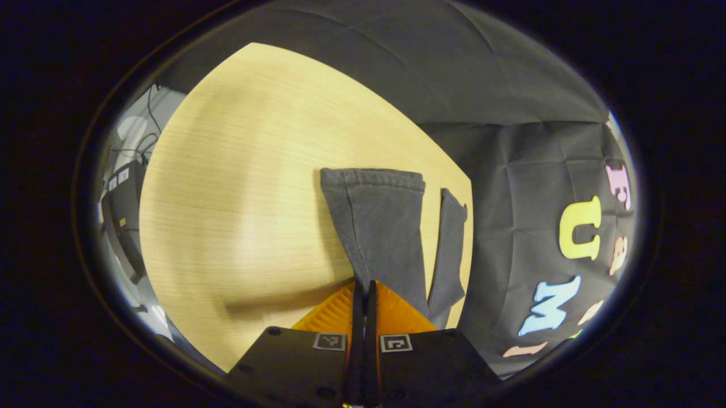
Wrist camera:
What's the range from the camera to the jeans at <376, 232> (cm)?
19.1 centimeters

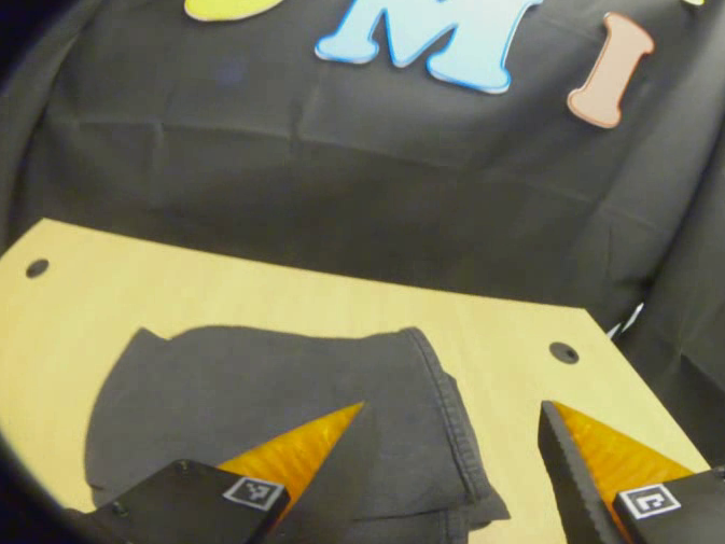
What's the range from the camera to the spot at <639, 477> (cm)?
5.7 centimeters

